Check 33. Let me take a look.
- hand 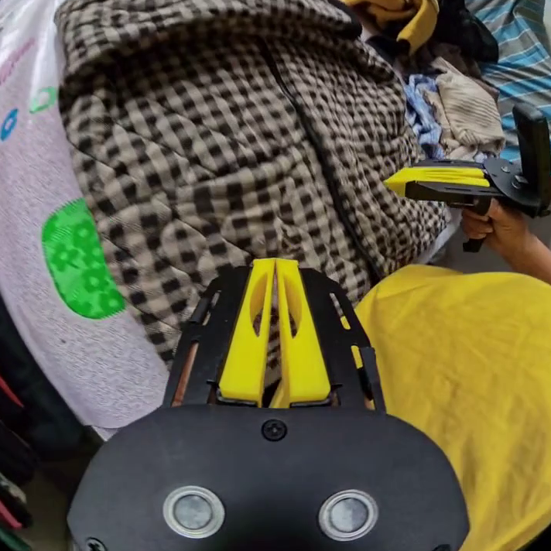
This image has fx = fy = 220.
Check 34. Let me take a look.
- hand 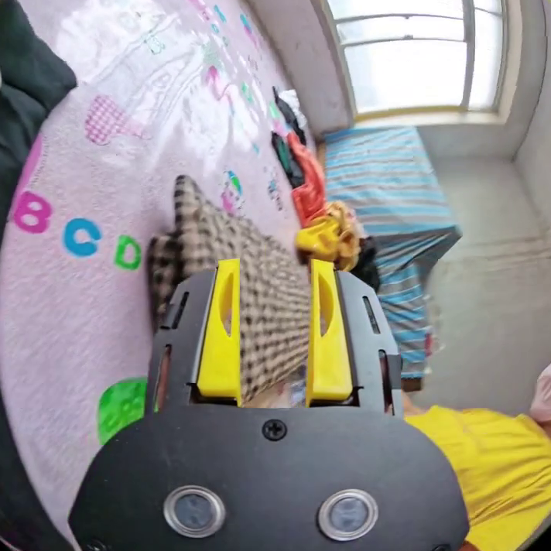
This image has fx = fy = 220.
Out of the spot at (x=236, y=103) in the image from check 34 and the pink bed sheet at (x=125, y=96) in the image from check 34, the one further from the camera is the spot at (x=236, y=103) in the image from check 34.
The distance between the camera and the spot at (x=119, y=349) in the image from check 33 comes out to sixteen centimetres.
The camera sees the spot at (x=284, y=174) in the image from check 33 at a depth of nineteen centimetres.
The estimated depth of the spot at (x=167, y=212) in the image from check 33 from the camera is fifteen centimetres.
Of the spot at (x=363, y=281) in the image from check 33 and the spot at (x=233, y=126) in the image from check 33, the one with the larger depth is the spot at (x=363, y=281) in the image from check 33.
